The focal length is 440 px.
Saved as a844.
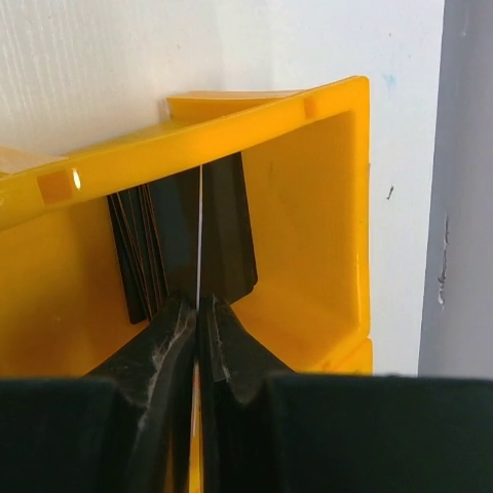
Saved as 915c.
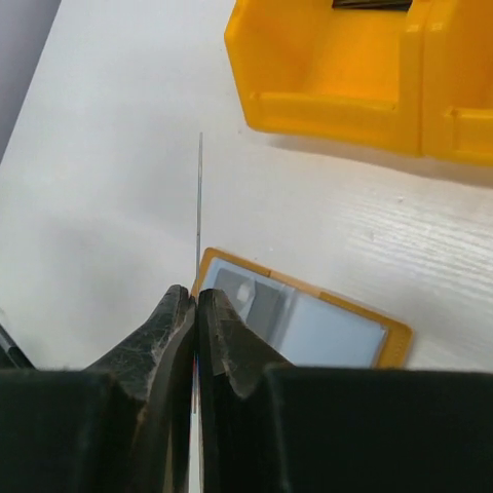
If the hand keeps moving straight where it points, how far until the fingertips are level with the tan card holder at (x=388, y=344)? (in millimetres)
33 mm

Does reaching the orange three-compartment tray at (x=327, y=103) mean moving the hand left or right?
right

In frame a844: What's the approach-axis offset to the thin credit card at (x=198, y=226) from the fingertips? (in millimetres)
60 mm

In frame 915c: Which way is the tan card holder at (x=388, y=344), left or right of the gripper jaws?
right

